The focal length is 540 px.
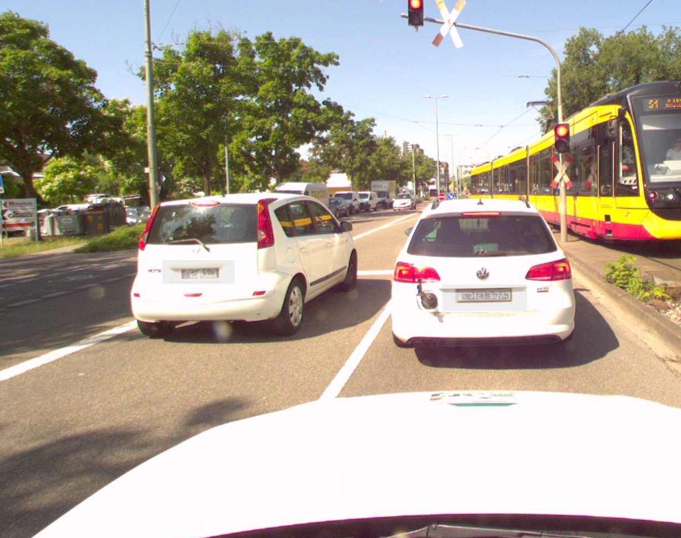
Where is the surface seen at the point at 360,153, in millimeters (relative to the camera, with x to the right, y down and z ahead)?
(2330, -11765, 55295)

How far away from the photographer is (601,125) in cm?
972

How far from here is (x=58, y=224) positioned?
32.0 metres

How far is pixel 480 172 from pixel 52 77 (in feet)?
82.7

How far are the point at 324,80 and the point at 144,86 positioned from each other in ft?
46.6

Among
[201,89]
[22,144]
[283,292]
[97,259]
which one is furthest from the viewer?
[22,144]

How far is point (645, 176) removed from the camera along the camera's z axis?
9.30 meters

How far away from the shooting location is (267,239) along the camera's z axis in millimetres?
5898

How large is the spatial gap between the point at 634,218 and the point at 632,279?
339 cm

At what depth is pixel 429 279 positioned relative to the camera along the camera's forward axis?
4.83 m

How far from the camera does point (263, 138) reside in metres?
38.7

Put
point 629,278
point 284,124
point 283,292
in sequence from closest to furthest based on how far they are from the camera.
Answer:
point 283,292 < point 629,278 < point 284,124

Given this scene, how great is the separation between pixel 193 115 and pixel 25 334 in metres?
18.8

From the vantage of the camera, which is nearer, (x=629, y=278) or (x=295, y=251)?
(x=295, y=251)

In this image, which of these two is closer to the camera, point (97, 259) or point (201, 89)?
point (97, 259)

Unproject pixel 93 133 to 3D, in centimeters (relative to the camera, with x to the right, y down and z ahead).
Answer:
(-1191, -692, 2983)

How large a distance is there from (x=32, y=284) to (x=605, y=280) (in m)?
11.4

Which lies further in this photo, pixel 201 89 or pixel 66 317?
pixel 201 89

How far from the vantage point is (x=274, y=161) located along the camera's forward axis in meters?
37.7

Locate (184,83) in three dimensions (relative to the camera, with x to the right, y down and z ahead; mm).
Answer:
(-6448, -8006, 24430)

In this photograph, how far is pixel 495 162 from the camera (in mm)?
30612

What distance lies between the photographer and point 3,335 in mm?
7495

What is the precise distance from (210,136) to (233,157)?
260 inches
